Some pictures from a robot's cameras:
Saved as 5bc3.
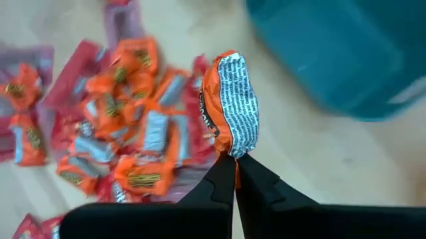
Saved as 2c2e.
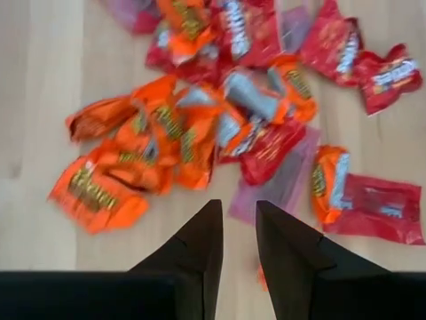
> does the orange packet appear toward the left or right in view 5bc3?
Left.
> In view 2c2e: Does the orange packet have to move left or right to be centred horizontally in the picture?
Left.
